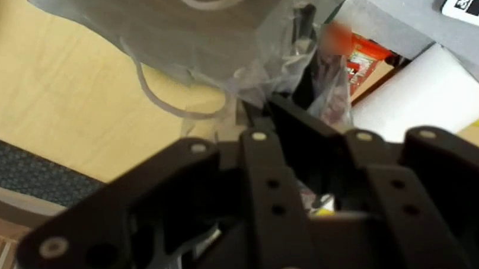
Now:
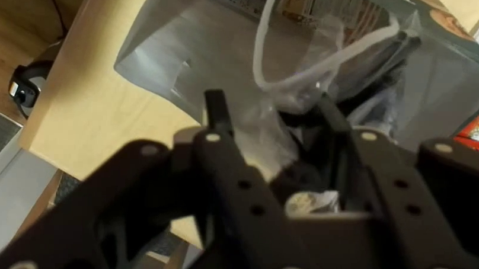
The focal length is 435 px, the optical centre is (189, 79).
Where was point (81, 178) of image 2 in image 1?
[6, 139]
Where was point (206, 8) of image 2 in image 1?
out of view
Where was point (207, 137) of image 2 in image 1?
on the gripper
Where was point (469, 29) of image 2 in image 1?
out of view
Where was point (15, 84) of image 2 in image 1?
out of view
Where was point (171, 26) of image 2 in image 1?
out of view
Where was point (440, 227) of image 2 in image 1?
on the gripper
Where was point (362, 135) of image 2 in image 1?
on the gripper
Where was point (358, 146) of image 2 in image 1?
on the gripper
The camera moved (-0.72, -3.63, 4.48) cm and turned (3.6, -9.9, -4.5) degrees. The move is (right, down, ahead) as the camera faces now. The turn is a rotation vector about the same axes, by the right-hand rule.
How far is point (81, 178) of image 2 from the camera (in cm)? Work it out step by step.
In image 1: (6, 139)
Lens distortion: small
Without the rotation = (6, 139) rotated by (-3.6, 9.9, 4.5) degrees = (83, 152)
Disparity in y = 152 - 178 = -26 px
Pixels from centre = 152 - 79 = 73 px
Depth = (focal length · move down - pixels from centre · move ahead) / disparity = (435 · (-3.63) - 73 · 4.48) / (-26) = (-1579.05 - 327.04) / (-26) = -1906.09 / (-26) = 73.3 cm
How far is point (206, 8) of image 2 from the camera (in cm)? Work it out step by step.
In image 1: out of view, so can't triangulate
Estimated depth ≈ 44.1 cm
